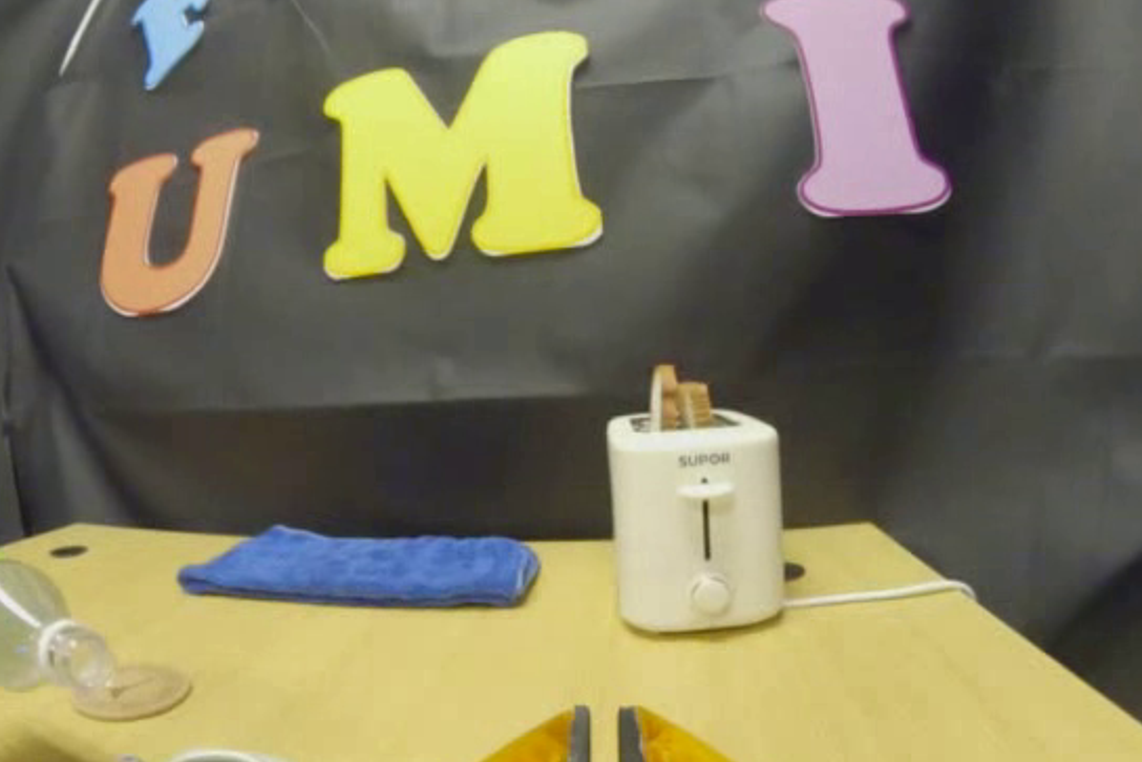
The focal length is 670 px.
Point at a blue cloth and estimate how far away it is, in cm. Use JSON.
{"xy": [286, 565], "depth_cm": 60.1}
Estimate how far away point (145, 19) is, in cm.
82.2
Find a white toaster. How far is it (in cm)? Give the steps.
Pixel: (698, 513)
Edges: (613, 525), (781, 516)
Size in the image = √((781 − 613)² + (525 − 516)²) = 168 px
Actual size ≈ 12.2 cm
Distance = focal length × actual size / size in the image = 670 × 12.2 / 168 = 48.7 cm
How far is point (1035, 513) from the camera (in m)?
0.602
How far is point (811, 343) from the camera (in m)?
0.664
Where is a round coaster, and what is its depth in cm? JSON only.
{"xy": [147, 687], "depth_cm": 33.7}
